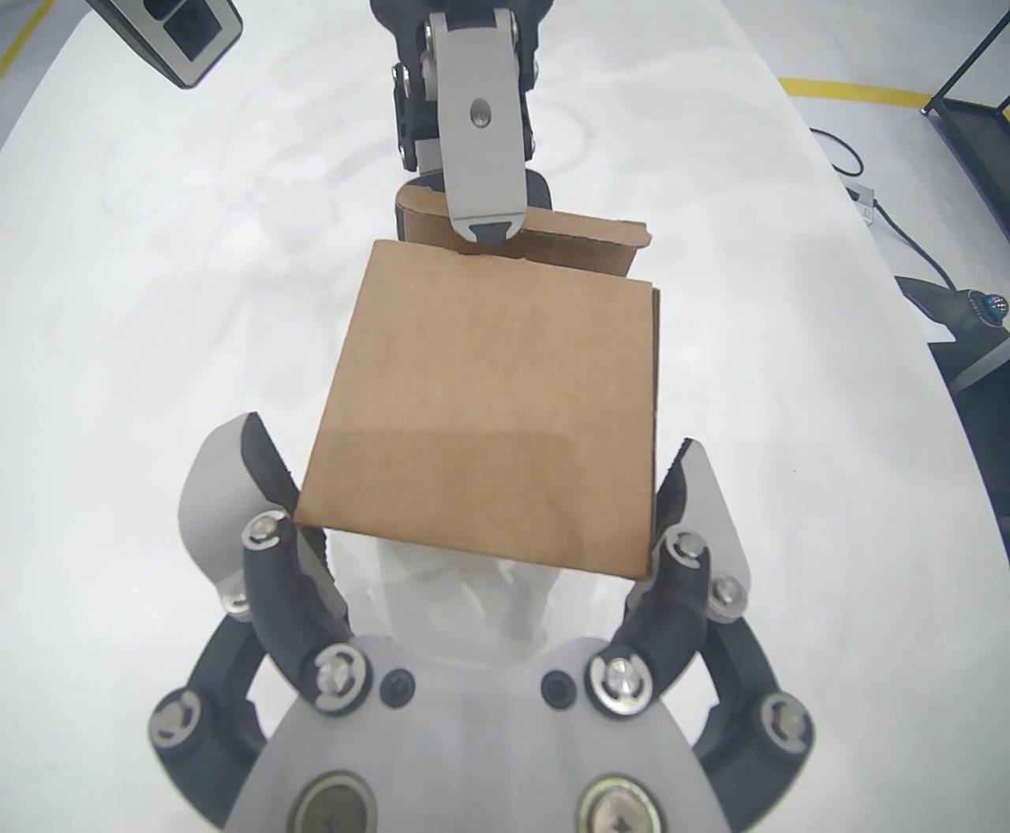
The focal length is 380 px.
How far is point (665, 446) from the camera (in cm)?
17.7
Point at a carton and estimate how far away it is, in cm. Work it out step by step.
Position in the image: (488, 409)
Endpoints: (341, 353), (655, 404)
Apparent size = √((655 − 341)² + (404 − 353)²) = 318 px
Real size ≈ 8.2 cm
Distance from the camera = focal length × real size ÷ apparent size = 380 × 8.2 ÷ 318 = 9.8 cm
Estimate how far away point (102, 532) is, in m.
0.15
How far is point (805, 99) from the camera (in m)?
1.15
